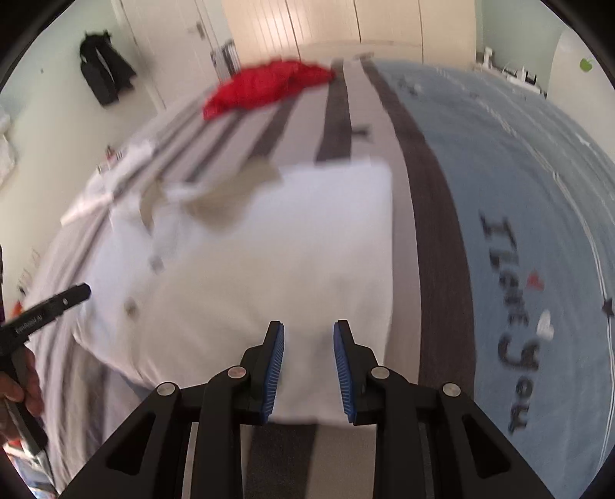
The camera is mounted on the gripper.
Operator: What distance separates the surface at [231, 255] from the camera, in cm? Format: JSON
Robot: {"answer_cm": 16.7}
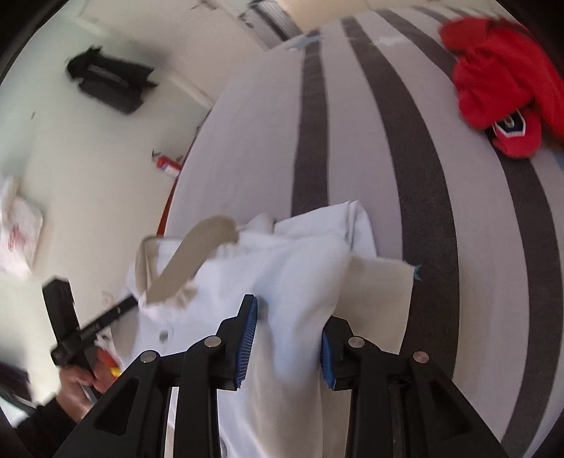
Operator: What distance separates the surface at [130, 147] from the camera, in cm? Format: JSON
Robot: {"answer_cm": 124.3}
